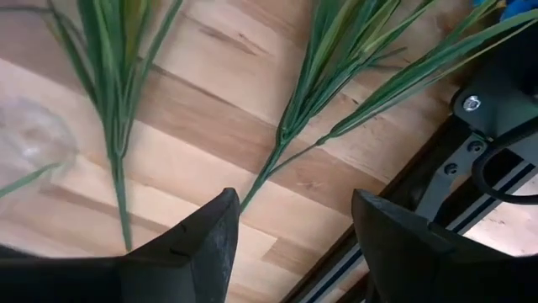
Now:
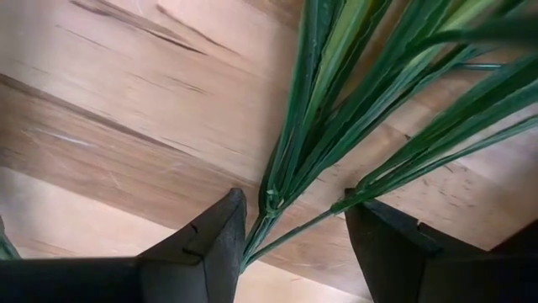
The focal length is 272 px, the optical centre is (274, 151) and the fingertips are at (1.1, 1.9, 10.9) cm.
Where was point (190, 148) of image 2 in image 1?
[242, 105]
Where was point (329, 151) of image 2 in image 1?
[315, 105]
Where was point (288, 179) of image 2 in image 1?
[294, 121]
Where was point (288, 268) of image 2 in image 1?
[288, 187]
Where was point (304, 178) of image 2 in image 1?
[302, 120]
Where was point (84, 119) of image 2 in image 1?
[188, 88]
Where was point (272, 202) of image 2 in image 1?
[284, 135]
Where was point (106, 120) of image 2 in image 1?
[200, 88]
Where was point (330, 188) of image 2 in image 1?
[315, 130]
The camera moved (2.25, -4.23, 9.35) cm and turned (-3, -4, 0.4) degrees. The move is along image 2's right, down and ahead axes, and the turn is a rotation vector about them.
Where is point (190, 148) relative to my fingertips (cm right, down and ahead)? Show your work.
Same point in image 1: (242, 105)
Lens distortion: small
Without the rotation = (242, 105) rotated by (3, 4, -0.4) degrees = (261, 91)
Parallax in x = 261 - 190 = 71 px
Pixels from centre = 261 - 274 = -13 px
Depth = (focal length * move right - pixels from centre * move ahead) / parallax = (272 * 2.25 - (-13) * 9.35) / 71 = (612 - (-121.55)) / 71 = 733.55 / 71 = 10.3 cm
Right of the camera = (x - centre x) * depth / focal length = (190 - 274) * 10.3 / 272 = -3.2 cm
Down from the camera = (y - centre y) * depth / focal length = (148 - 151) * 10.3 / 272 = -0.1 cm
From the fingertips = (right, down, depth) - fingertips = (-3.2, -0.1, 10.3) - (1.1, 1.9, 10.9) = (-4.3, -2.0, -0.6) cm
Would the fingertips close on that exact spot? no
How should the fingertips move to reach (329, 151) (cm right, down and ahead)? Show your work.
Same point in image 1: (315, 105)
Lens distortion: small
Without the rotation = (315, 105) rotated by (3, 4, -0.4) degrees = (335, 89)
Parallax in y = 89 - 151 = -62 px
Pixels from centre = 89 - 151 = -62 px
Depth = (focal length * move down - pixels from centre * move ahead) / parallax = (272 * (-4.23) - (-62) * 9.35) / (-62) = (-1150.56 - (-579.7)) / (-62) = -570.86 / (-62) = 9.2 cm
Right of the camera = (x - centre x) * depth / focal length = (329 - 274) * 9.2 / 272 = 1.9 cm
Down from the camera = (y - centre y) * depth / focal length = (151 - 151) * 9.2 / 272 = 0.0 cm
From the fingertips = (right, down, depth) - fingertips = (1.9, 0.0, 9.2) - (1.1, 1.9, 10.9) = (0.8, -1.9, -1.7) cm
Would the fingertips close on that exact spot? no
